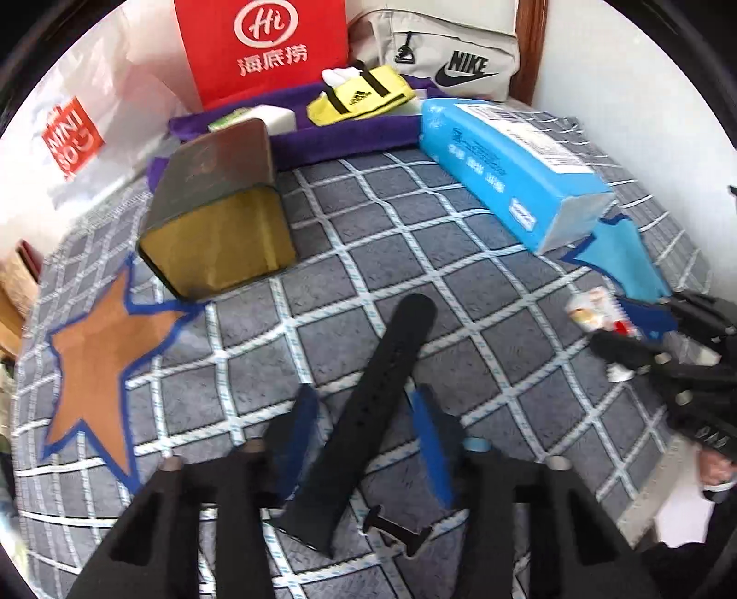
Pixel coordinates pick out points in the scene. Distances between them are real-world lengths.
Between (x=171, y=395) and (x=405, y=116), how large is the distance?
0.28 m

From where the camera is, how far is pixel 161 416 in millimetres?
115

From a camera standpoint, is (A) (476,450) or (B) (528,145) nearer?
(A) (476,450)

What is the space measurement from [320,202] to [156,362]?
0.16 meters

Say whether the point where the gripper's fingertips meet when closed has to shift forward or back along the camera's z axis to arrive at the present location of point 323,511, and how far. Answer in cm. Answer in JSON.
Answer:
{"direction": "back", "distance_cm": 3.6}

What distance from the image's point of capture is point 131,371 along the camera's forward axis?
0.13 metres

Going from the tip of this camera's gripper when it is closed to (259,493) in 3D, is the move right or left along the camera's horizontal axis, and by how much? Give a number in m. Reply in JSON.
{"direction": "left", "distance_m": 0.028}

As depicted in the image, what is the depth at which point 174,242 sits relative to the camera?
0.372ft

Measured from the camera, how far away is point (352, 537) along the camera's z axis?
0.09m

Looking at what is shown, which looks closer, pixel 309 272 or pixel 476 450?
pixel 476 450

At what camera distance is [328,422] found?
0.12 meters

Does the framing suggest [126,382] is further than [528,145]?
No

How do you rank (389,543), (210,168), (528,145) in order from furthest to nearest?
(528,145) → (210,168) → (389,543)

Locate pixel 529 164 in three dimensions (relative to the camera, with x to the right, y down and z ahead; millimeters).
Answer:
(103, -97, 134)

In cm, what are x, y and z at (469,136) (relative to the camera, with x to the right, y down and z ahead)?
(7.8, -13.6, 16.7)

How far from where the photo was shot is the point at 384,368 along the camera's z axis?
12.8 cm

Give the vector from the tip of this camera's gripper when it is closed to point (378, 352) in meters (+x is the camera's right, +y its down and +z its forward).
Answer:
(0.007, -0.020, 0.002)

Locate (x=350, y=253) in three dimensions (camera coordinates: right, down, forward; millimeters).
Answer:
(-8, -40, 167)

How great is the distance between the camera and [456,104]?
0.18 metres

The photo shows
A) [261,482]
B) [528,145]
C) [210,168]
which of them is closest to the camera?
[261,482]

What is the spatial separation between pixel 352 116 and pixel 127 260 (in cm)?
25.1

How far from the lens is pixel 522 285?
0.15 metres

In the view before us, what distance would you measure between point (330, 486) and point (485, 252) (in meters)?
0.16

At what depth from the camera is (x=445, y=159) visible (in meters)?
0.21

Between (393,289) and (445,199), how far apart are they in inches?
3.83

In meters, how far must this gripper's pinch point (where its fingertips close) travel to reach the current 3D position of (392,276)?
0.07

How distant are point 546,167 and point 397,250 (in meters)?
0.12
